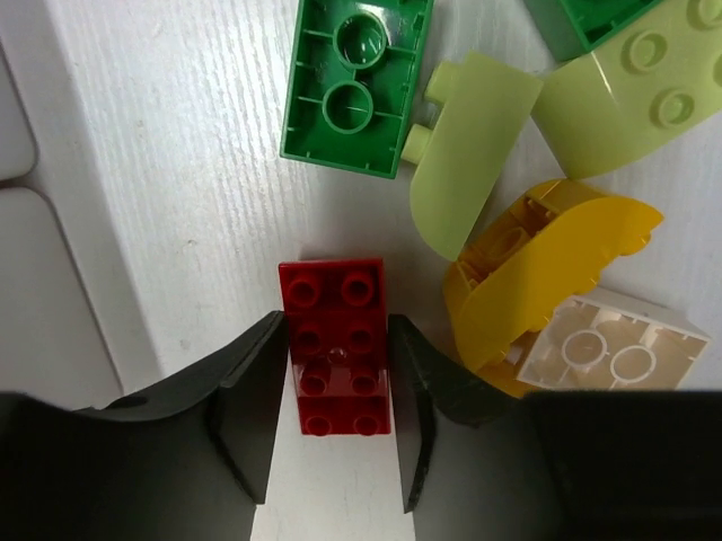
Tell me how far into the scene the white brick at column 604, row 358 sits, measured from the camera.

13.2cm

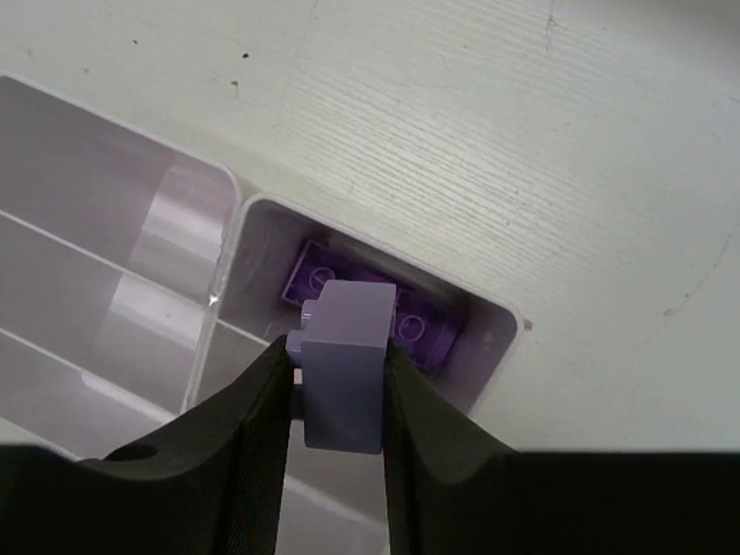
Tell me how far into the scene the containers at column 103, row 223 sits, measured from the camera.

27.2cm

